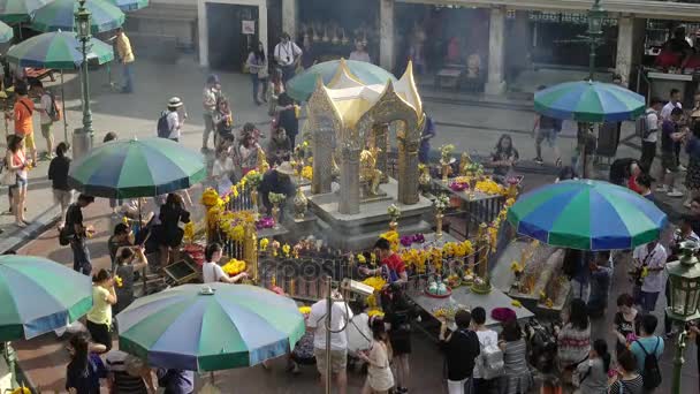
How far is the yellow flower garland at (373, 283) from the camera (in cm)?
1421.9
